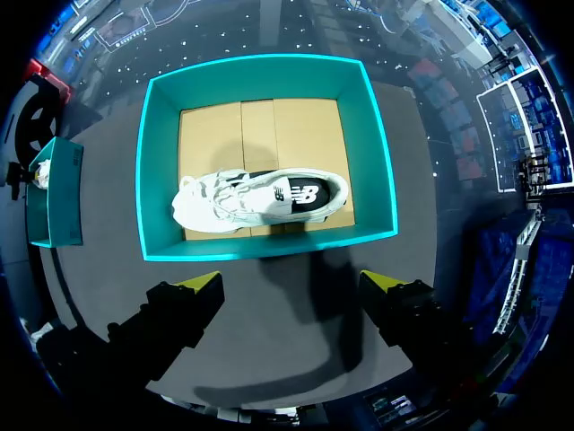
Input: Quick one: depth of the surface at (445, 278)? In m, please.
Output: 0.423
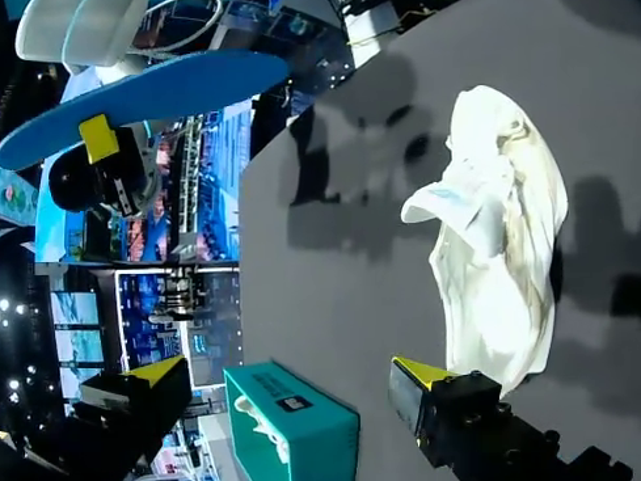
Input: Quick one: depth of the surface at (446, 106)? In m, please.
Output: 0.294
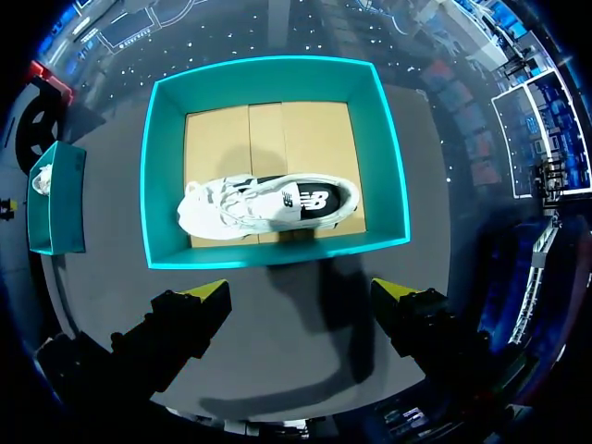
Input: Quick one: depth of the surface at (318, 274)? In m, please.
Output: 0.371
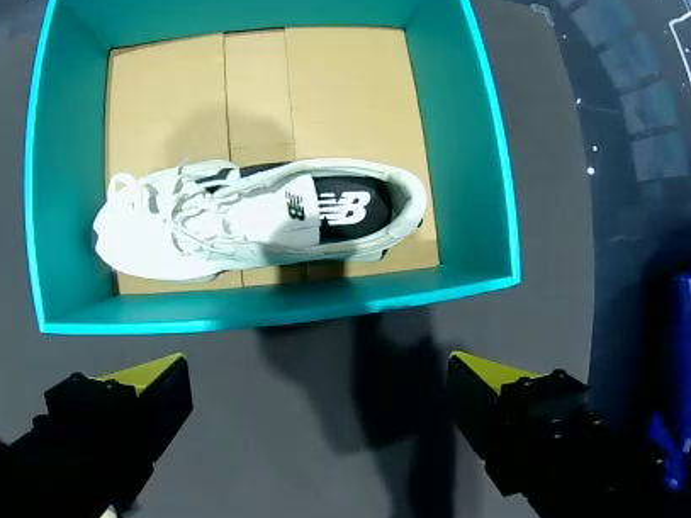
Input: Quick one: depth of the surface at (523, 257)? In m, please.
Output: 0.418
